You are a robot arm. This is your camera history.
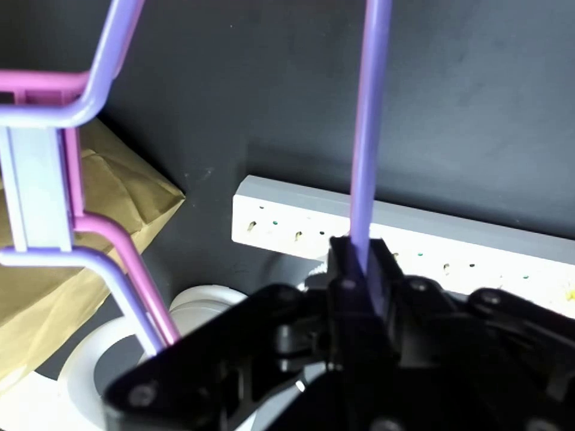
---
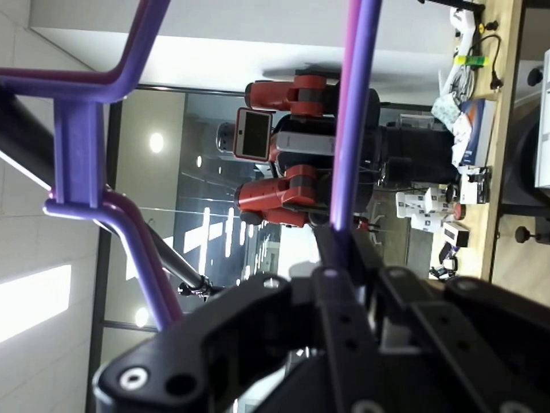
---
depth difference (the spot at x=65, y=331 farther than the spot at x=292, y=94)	346 mm
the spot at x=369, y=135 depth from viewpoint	2192 mm
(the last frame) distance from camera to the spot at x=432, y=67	2057 mm
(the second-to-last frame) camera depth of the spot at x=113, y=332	411 mm
